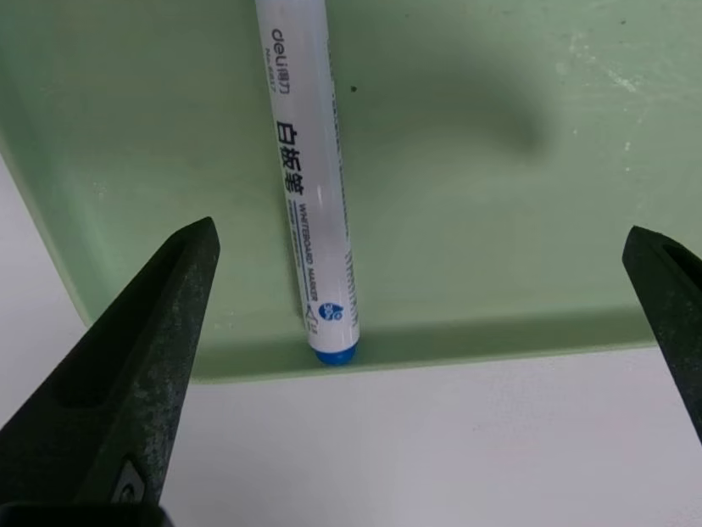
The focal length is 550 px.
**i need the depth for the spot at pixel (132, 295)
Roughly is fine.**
roughly 4 inches

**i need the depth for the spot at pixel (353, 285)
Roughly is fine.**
roughly 6 inches

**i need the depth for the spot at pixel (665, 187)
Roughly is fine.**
roughly 6 inches

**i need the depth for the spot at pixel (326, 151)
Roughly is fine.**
roughly 5 inches

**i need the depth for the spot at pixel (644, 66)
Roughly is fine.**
roughly 5 inches

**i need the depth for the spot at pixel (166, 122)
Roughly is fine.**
roughly 6 inches

